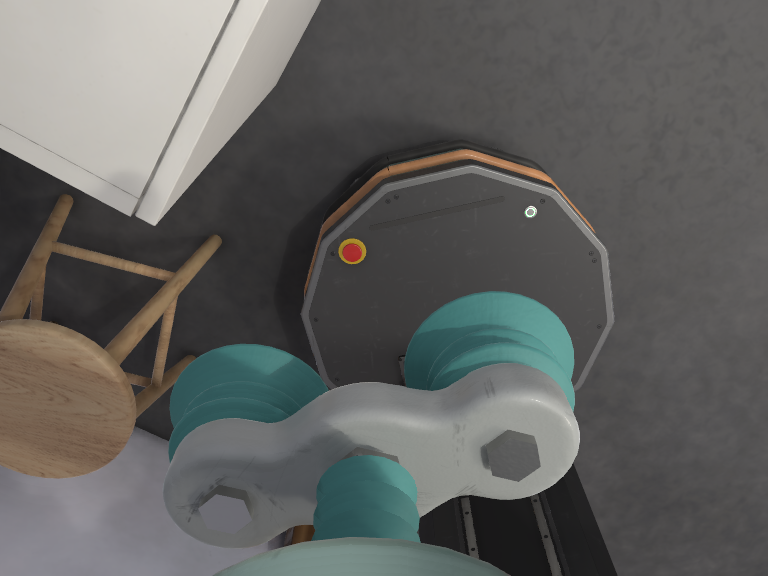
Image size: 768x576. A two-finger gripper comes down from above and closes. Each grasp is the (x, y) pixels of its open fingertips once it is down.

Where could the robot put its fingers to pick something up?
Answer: [[335, 249], [368, 252]]

